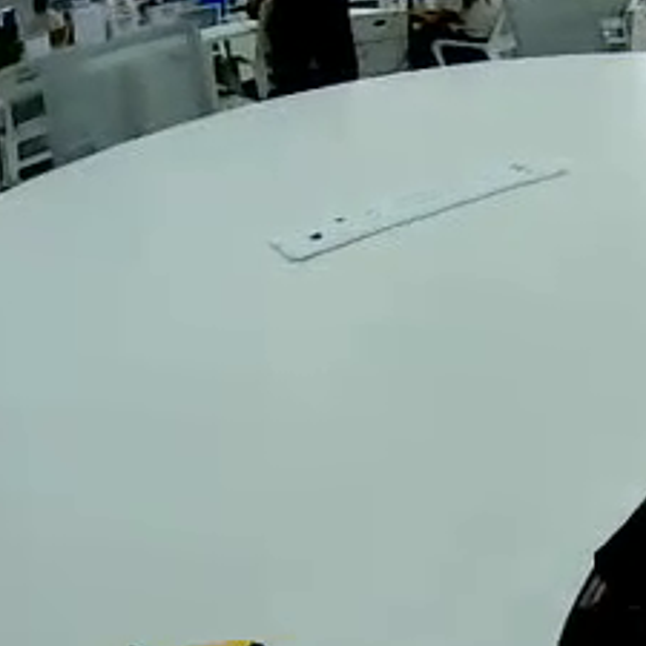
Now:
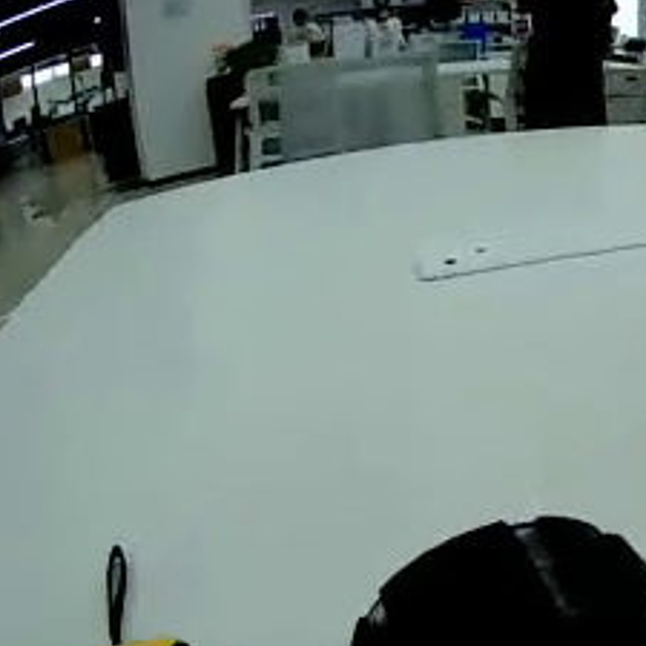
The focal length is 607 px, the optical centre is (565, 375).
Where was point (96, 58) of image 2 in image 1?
out of view
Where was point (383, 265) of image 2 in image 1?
[241, 252]
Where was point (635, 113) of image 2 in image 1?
[389, 57]
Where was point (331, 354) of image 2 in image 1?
[242, 359]
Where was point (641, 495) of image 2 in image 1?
[627, 430]
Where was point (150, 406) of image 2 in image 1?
[61, 467]
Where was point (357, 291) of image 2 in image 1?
[229, 285]
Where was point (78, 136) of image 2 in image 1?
out of view
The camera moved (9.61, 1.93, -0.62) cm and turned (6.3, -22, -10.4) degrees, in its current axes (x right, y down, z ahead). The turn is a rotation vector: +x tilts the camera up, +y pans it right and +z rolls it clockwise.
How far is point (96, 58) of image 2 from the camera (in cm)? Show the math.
Match in image 1: out of view, so can't triangulate
Estimated depth: about 366.9 cm
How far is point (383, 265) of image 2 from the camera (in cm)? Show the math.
Match in image 1: (241, 252)
Lens distortion: too large to triangulate
Estimated depth: about 49.7 cm
